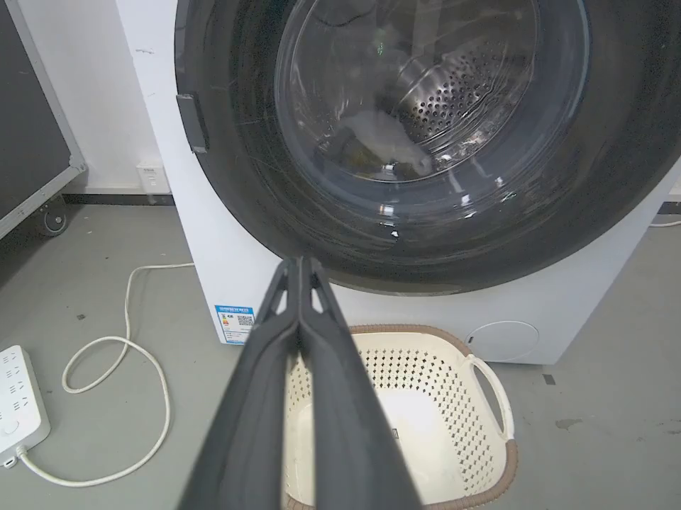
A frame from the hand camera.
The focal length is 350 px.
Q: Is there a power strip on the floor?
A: Yes, there is a power strip on the floor at the left.
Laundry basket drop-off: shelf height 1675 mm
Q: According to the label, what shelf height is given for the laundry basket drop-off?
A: The label gives a shelf height of 1675 mm.
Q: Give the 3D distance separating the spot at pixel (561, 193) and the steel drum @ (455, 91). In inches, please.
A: 6.3
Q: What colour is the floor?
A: Grey
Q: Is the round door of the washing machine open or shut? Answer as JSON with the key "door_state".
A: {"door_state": "shut"}
